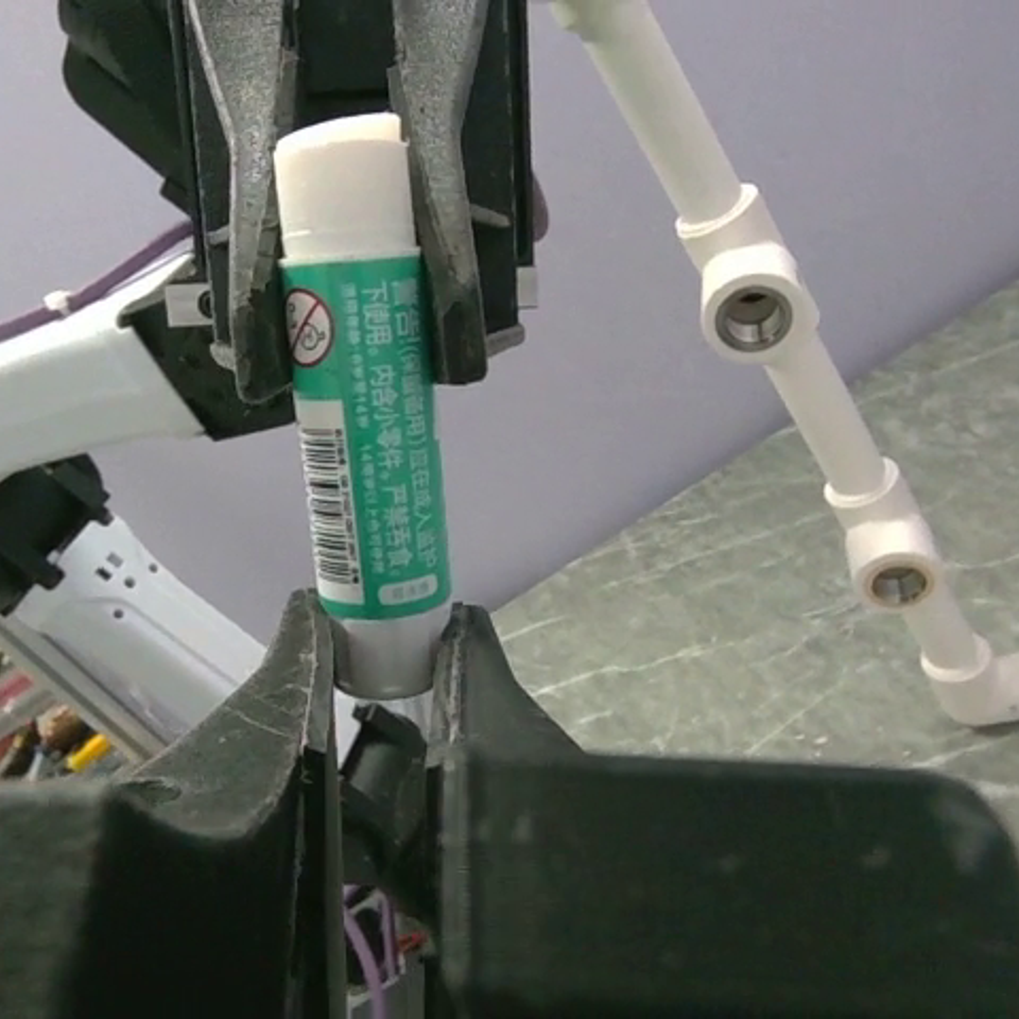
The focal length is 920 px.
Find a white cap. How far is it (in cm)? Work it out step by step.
Position in the image: (344, 158)
Opposite edges: (336, 119), (350, 259)
Span in pixels = √((350 − 336)² + (259 − 119)²) = 141 px
Real span ≈ 1.7 cm
Depth = focal length × real span / span in pixels = 920 × 1.7 / 141 = 11.1 cm
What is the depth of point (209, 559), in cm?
81.1
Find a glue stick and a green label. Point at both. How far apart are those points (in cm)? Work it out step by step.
Glue stick: pixel (351, 266), depth ≈ 11.4 cm
Green label: pixel (364, 387), depth ≈ 11.6 cm
Difference across the image ≈ 1.5 cm
Depth difference = 11.6 − 11.4 = 0.2 cm
Straight-line distance = √(difference across the image² + depth difference²) = √(1.5² + 0.2²) = 1.5 cm
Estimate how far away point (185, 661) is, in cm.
50.3
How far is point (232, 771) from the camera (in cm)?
7.9
